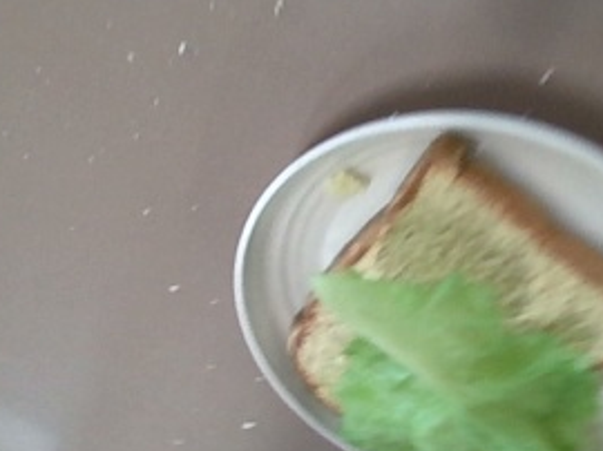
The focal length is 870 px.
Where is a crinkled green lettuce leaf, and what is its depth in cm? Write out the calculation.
Location: (476, 407)
Opposite edges: (340, 383), (596, 402)
Span in pixels = √((596 - 340)² + (402 - 383)²) = 257 px
Actual span ≈ 11.2 cm
Distance = focal length × actual span / span in pixels = 870 × 11.2 / 257 = 37.9 cm
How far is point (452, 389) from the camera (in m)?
0.36
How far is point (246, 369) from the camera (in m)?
0.44
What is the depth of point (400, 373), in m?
0.38
